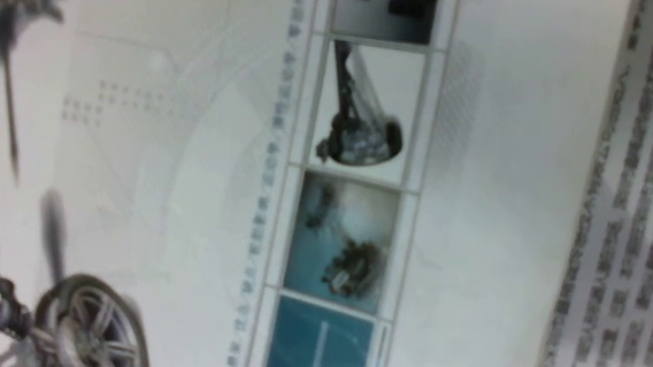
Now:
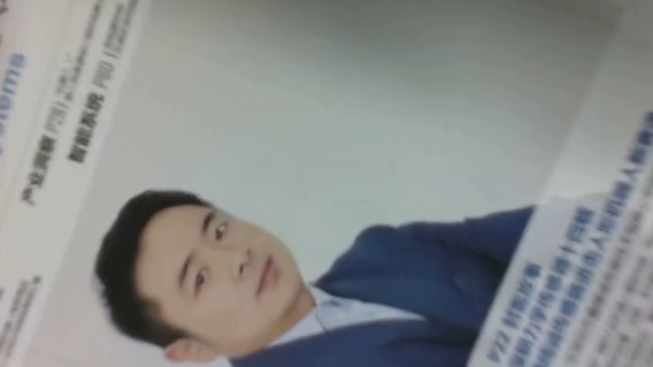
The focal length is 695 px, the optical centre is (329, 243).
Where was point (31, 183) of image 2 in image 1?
out of view
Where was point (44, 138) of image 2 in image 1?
out of view
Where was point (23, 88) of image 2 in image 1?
out of view
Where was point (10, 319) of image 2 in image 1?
out of view
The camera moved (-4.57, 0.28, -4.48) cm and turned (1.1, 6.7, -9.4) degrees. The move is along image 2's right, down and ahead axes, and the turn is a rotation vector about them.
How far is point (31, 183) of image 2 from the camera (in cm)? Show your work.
Match in image 1: out of view, so can't triangulate
Estimated depth ≈ 22.4 cm
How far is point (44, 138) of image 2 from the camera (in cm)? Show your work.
Match in image 1: out of view, so can't triangulate
Estimated depth ≈ 22.2 cm
